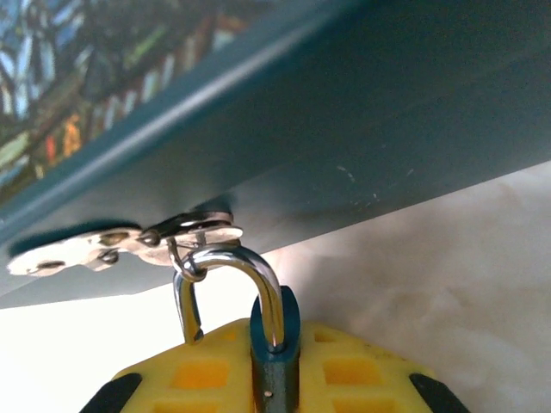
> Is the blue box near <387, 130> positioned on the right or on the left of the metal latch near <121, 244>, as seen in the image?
right
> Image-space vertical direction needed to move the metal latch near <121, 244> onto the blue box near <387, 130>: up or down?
up
